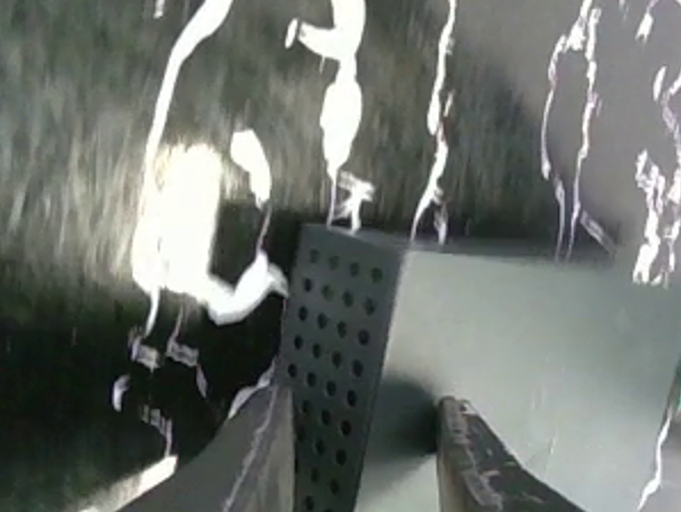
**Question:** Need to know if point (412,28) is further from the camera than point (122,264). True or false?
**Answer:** True.

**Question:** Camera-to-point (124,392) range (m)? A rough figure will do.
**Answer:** 0.14

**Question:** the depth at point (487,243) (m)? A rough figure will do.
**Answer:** 0.19

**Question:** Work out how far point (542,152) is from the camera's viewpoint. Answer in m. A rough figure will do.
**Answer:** 0.19

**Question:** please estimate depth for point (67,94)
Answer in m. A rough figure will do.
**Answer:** 0.12

